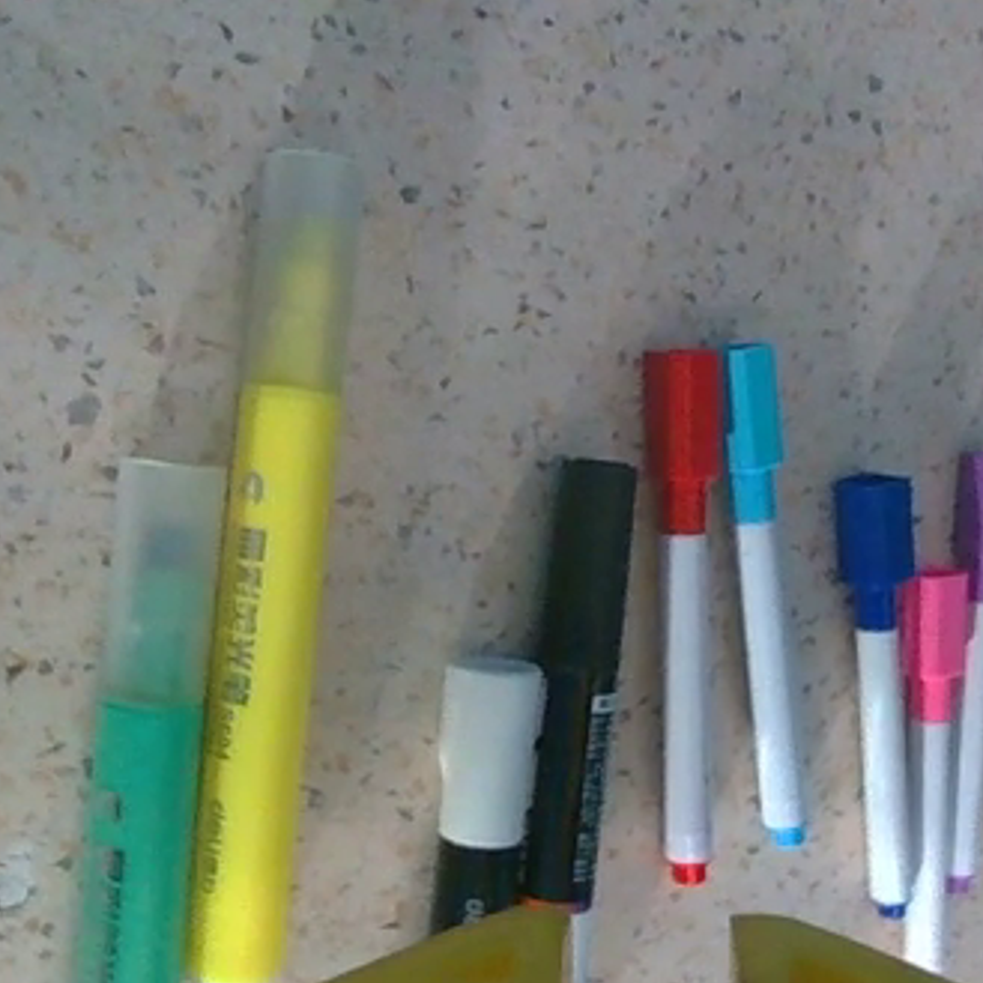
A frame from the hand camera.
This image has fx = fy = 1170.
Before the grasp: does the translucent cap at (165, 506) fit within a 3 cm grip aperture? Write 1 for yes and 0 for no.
1

